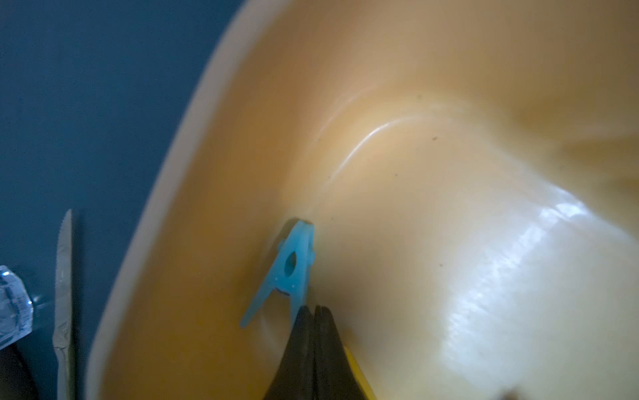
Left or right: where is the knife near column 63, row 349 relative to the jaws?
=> Hmm, left.
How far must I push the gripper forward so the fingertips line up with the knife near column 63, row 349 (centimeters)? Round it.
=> Close to 4 centimeters.
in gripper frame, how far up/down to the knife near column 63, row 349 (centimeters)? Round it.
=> The TCP, moving up or down in the gripper's frame to center on the knife near column 63, row 349, needs to go 9 centimeters down.
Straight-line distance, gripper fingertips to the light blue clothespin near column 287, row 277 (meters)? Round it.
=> About 0.02 meters from the light blue clothespin near column 287, row 277.
